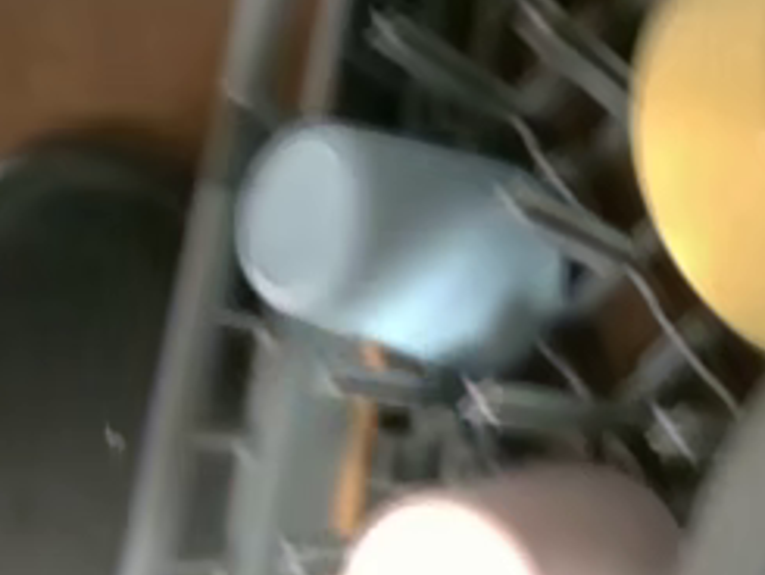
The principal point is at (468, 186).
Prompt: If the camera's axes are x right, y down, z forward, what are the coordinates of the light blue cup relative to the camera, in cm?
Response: -2.2, 1.9, 28.8

